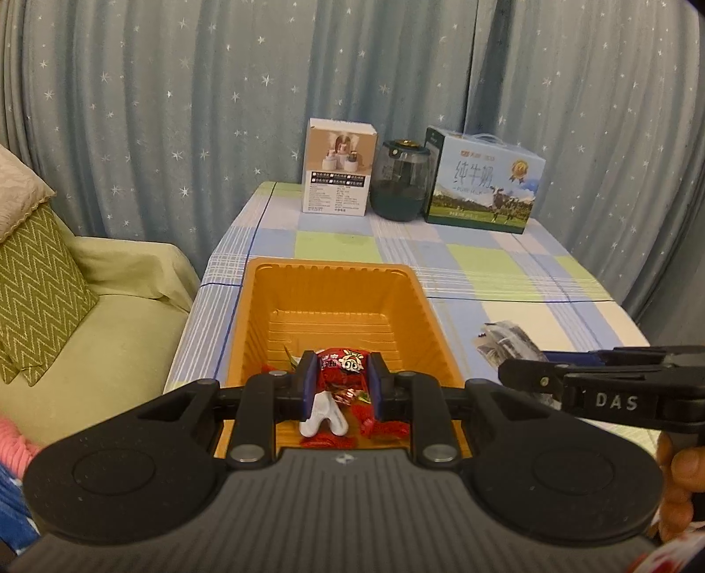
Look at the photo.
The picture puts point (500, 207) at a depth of 71 cm.
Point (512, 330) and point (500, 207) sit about 59 cm from each other.
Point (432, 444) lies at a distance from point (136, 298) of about 104 cm.
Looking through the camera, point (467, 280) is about 55 cm away.
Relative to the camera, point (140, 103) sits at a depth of 73 cm.
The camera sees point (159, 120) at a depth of 74 cm.
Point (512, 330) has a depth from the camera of 22 cm.
